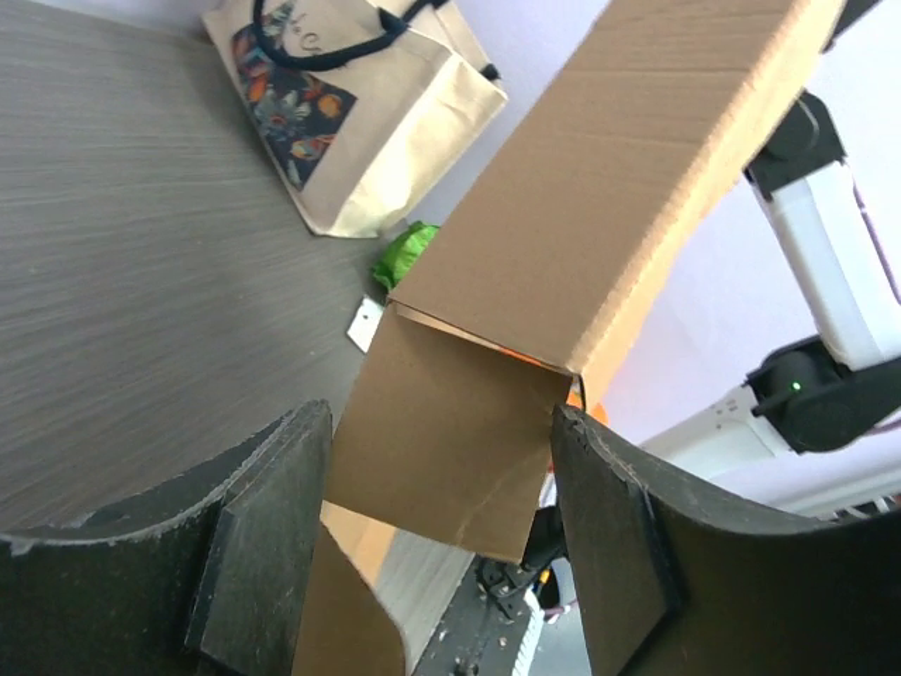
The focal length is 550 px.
To bring the tool in line with the cardboard located at x=545, y=268, nudge it right.
The approach depth from the fingertips to the cardboard located at x=545, y=268 is about 3.2 cm.
